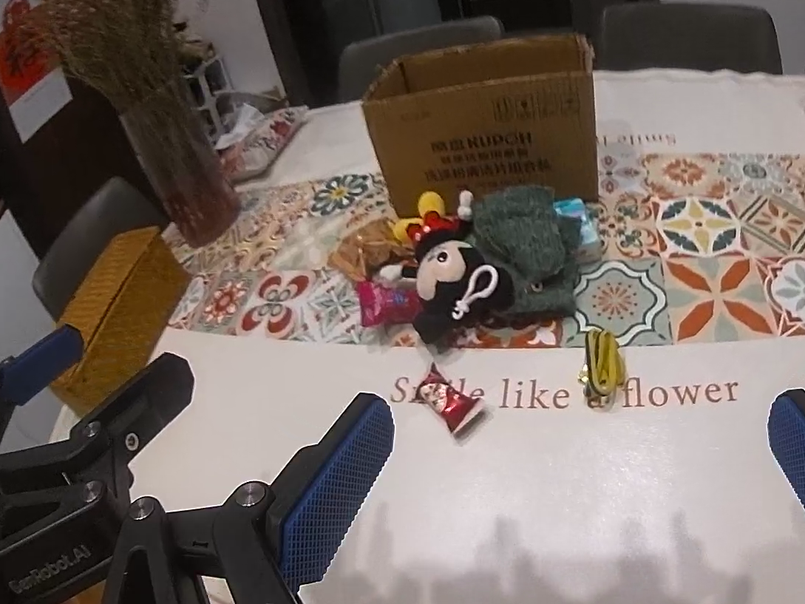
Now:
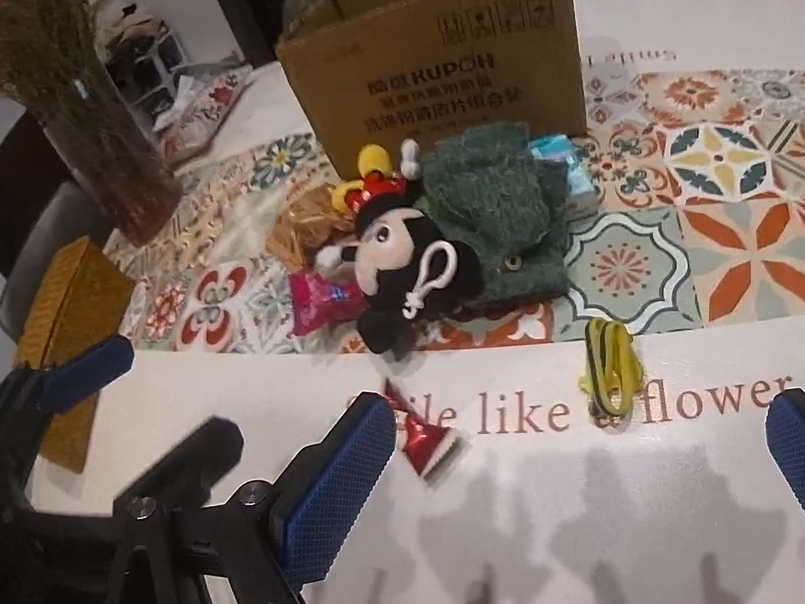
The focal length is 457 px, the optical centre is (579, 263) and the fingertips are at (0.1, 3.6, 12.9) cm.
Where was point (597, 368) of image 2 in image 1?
[592, 364]
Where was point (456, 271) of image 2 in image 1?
[496, 287]
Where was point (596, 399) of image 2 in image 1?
[590, 385]
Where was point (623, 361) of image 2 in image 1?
[611, 361]
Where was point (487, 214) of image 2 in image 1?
[520, 250]
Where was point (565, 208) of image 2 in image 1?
[577, 253]
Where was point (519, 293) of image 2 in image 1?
[538, 310]
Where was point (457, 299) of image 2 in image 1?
[492, 310]
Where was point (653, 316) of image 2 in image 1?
[636, 334]
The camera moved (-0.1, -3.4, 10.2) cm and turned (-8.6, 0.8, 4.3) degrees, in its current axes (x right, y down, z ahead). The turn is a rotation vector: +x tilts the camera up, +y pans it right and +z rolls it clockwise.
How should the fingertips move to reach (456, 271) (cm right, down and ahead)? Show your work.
Same point in image 1: (496, 287)
Lens distortion: small
Corrected for the turn = (496, 287) rotated by (8.6, -0.8, -4.3) degrees = (489, 225)
Disparity in y = 225 - 271 = -46 px
Pixels from centre = 225 - 263 = -38 px
Depth = (focal length * move down - pixels from centre * move ahead) / disparity = (457 * (-3.4) - (-38) * 10.2) / (-46) = (-1553.8 - (-387.6)) / (-46) = -1166.2 / (-46) = 25.4 cm
Right of the camera = (x - centre x) * depth / focal length = (456 - 579) * 25.4 / 457 = -6.8 cm
Down from the camera = (y - centre y) * depth / focal length = (271 - 263) * 25.4 / 457 = 0.4 cm
Offset = (right, down, depth) - fingertips = (-6.8, 0.4, 25.4) - (0.1, 3.6, 12.9) = (-6.9, -3.2, 12.5) cm
Between the fingers? no
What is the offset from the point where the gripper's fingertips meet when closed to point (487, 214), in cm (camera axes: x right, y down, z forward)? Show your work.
Same point in image 1: (520, 250)
Lens distortion: small
Corrected for the turn = (520, 250) rotated by (8.6, -0.8, -4.3) degrees = (509, 185)
Disparity in y = 185 - 214 = -29 px
Pixels from centre = 185 - 263 = -78 px
Depth = (focal length * move down - pixels from centre * move ahead) / disparity = (457 * (-3.4) - (-78) * 10.2) / (-29) = (-1553.8 - (-795.6)) / (-29) = -758.2 / (-29) = 26.1 cm
Right of the camera = (x - centre x) * depth / focal length = (487 - 579) * 26.1 / 457 = -5.3 cm
Down from the camera = (y - centre y) * depth / focal length = (214 - 263) * 26.1 / 457 = -2.8 cm
Offset = (right, down, depth) - fingertips = (-5.3, -2.8, 26.1) - (0.1, 3.6, 12.9) = (-5.4, -6.4, 13.2) cm
Between the fingers? no
